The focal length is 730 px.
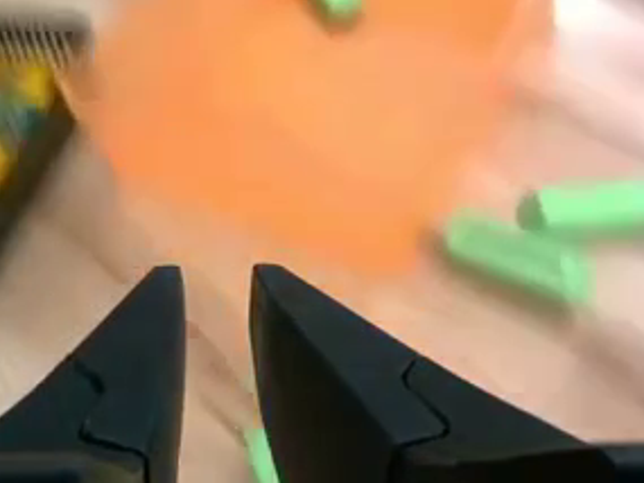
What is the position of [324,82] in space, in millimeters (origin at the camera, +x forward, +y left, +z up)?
(422, 0, 90)

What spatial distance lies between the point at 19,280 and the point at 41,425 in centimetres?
32.0

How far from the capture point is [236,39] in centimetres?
44.8

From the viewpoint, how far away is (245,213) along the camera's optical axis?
14.68 inches

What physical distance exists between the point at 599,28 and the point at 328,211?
0.186 meters

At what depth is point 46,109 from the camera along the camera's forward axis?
0.375m

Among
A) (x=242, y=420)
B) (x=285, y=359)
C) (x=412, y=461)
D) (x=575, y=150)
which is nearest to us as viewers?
(x=412, y=461)

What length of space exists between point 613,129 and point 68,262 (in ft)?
0.898

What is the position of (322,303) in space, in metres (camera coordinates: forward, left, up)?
(0.097, 0.000, -0.008)

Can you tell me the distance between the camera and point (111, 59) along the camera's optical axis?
44.5cm

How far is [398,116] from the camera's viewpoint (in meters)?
0.404

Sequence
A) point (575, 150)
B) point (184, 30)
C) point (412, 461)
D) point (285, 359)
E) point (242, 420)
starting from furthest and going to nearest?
point (184, 30) > point (575, 150) > point (242, 420) > point (285, 359) > point (412, 461)

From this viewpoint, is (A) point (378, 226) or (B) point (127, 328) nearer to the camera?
(B) point (127, 328)

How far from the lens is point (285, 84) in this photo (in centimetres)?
42.3

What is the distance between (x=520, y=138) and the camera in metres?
0.391

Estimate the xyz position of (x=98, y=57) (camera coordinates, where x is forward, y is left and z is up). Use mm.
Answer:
(447, 140, 116)

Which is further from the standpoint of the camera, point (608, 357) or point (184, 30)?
point (184, 30)

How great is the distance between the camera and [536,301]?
34.0cm

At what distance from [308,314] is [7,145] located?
316 mm

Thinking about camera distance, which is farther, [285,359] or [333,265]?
[333,265]

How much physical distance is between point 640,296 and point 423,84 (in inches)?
5.91

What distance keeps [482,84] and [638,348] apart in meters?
0.156

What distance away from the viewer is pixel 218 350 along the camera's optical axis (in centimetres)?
33.1
